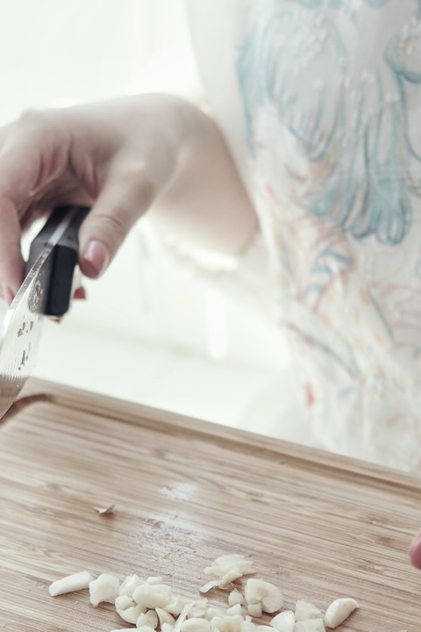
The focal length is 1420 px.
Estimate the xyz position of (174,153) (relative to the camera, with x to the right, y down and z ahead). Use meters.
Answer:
(-0.03, -0.12, 1.07)

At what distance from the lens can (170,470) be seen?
2.77ft

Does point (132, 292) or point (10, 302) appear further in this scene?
point (132, 292)

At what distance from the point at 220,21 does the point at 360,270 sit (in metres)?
0.25

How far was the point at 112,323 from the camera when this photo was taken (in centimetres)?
171

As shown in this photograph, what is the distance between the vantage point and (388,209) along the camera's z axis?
1.02m

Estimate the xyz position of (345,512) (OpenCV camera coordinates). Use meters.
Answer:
(0.08, 0.11, 0.80)

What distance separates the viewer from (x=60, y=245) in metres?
0.88

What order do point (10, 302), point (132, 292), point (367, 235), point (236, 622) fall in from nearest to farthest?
1. point (236, 622)
2. point (10, 302)
3. point (367, 235)
4. point (132, 292)

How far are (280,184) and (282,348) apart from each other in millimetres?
544

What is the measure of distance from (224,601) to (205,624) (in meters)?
0.04

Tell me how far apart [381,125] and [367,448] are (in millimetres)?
273

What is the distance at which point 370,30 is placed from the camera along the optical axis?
99cm

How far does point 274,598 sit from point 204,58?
1.83ft

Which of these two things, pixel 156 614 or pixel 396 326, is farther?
pixel 396 326

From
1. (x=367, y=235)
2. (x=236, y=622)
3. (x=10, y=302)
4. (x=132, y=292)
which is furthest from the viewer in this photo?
(x=132, y=292)

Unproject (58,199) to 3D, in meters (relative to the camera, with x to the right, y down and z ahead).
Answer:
(-0.10, -0.08, 0.98)

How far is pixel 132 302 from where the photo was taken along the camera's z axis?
1.68 meters

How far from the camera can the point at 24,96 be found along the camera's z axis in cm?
163

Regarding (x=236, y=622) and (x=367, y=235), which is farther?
(x=367, y=235)

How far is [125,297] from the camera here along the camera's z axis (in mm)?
1674

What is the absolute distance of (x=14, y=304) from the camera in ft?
2.70

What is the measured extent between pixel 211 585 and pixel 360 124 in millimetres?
394
